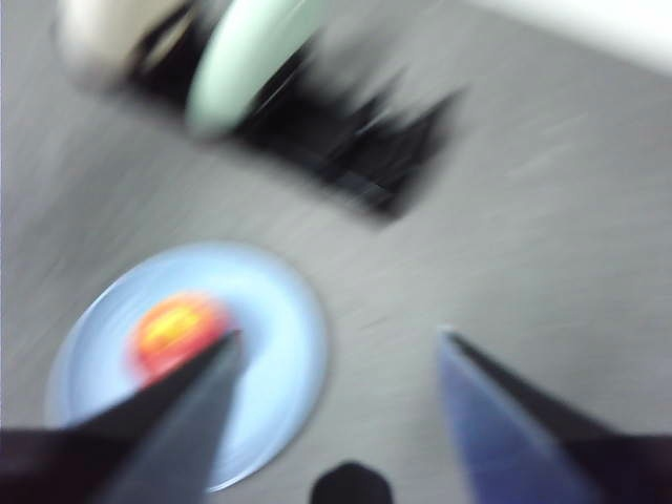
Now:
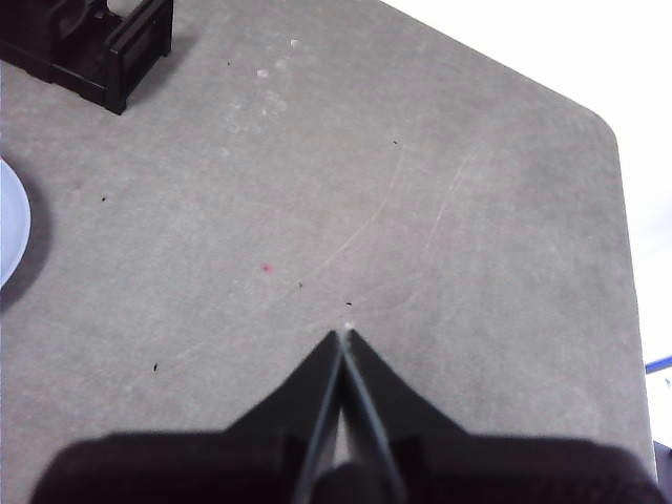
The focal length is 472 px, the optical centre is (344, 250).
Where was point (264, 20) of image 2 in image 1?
[530, 98]
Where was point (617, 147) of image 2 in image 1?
out of view
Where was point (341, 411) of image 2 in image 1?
on the gripper
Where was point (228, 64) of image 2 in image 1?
[495, 155]
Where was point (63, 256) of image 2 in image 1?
[350, 378]
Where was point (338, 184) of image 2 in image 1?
[631, 295]
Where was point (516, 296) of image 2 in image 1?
out of view
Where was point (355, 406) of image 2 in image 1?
on the gripper
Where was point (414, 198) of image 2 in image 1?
out of view
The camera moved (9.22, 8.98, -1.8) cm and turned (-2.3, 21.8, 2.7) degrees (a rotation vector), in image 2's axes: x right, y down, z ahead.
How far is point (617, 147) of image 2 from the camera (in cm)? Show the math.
Same point in image 1: out of view, so can't triangulate
Depth ≈ 80.4 cm
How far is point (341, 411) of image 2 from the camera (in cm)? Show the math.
Same point in image 1: it moves with the camera, so can't triangulate
Depth ≈ 12.0 cm
